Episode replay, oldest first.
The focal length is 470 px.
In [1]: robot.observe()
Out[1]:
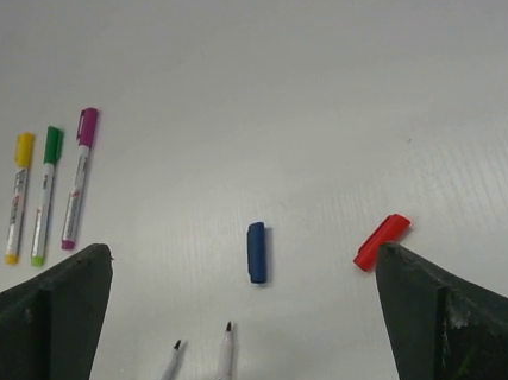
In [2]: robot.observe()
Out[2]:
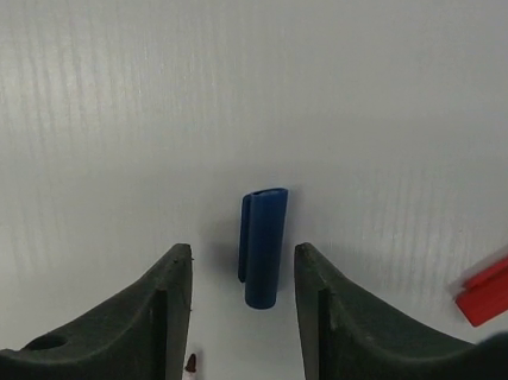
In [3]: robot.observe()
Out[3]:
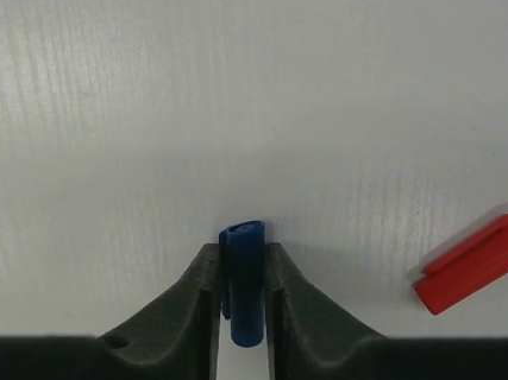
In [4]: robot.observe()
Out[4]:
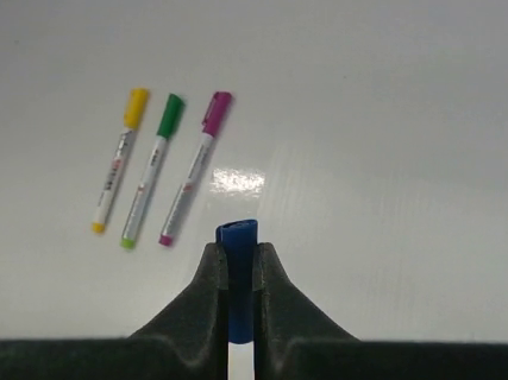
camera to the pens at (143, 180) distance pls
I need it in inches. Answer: 16.0 inches
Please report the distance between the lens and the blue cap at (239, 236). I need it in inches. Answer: 5.4 inches
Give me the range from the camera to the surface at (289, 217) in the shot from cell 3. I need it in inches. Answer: 5.8 inches
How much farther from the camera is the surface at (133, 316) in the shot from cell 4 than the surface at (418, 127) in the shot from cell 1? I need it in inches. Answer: 2.4 inches
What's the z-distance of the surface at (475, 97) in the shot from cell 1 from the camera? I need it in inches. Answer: 11.9 inches
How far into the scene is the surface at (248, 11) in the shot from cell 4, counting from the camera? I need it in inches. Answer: 17.2 inches
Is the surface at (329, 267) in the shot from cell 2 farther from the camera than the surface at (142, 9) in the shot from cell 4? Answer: no
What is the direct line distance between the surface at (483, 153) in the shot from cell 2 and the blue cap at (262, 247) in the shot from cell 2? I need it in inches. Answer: 3.0 inches
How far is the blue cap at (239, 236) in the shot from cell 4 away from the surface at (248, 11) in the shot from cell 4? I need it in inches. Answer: 13.7 inches
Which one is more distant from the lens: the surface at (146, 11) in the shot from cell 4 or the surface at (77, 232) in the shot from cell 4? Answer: the surface at (146, 11) in the shot from cell 4
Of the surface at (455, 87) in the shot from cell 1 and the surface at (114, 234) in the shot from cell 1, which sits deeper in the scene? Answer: the surface at (114, 234) in the shot from cell 1
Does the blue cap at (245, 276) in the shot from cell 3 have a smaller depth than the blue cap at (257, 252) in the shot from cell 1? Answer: yes
